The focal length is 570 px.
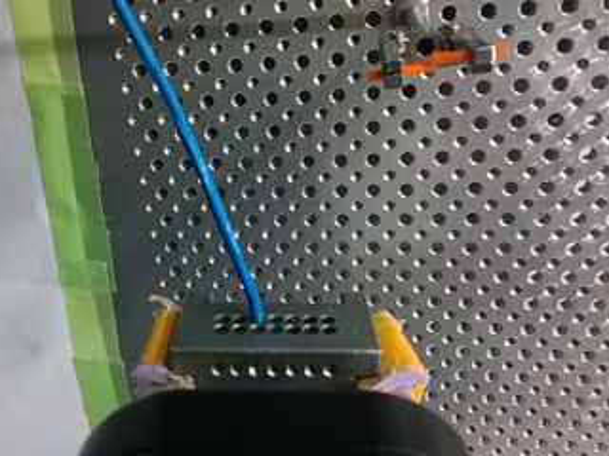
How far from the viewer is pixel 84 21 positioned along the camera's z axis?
340 millimetres

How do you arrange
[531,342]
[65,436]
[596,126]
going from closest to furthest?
[596,126] < [531,342] < [65,436]

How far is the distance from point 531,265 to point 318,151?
0.152 m

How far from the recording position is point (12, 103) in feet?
1.216

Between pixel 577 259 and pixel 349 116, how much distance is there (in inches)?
6.57

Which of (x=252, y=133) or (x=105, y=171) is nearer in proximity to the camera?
(x=252, y=133)

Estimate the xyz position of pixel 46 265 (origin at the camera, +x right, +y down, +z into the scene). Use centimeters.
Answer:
(-19.3, 2.8, 41.9)

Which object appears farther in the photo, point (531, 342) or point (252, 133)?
point (531, 342)

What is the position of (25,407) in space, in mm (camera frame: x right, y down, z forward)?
(-244, 157, 485)

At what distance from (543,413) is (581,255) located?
12.6 cm

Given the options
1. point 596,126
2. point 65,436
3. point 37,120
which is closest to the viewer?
point 596,126

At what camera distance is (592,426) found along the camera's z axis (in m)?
0.417

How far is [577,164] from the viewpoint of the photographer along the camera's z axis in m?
0.343

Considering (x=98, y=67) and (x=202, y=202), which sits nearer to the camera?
(x=98, y=67)

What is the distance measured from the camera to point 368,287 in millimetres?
393

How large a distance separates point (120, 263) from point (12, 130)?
11.5 cm

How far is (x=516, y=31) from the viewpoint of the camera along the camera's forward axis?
317mm

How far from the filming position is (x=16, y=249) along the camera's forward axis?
16.51 inches

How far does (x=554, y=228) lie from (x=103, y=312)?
319 mm

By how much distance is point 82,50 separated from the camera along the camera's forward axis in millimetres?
347

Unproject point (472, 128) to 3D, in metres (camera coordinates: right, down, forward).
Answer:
(0.097, -0.057, 0.340)

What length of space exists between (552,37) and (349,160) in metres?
0.126

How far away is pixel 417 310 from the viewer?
1.309 ft
